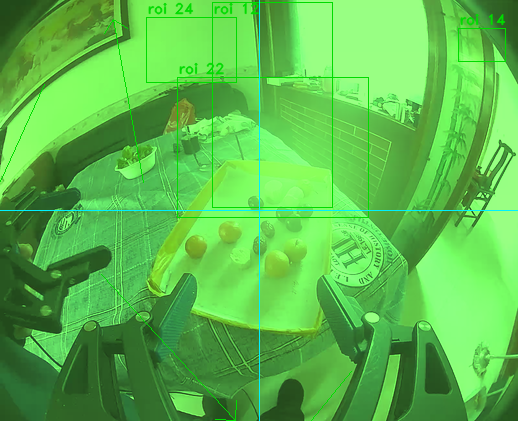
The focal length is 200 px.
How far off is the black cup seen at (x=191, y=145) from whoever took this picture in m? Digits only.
0.580

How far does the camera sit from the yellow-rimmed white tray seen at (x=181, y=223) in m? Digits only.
0.314

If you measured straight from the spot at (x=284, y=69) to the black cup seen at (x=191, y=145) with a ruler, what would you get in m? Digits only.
1.249

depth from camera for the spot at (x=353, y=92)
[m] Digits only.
0.891

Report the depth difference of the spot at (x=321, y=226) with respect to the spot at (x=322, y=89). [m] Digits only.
-0.624

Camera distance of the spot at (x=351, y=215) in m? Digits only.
0.341

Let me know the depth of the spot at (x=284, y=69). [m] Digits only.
1.231

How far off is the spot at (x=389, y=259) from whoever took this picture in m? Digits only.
0.271

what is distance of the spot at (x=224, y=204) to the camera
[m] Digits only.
0.388

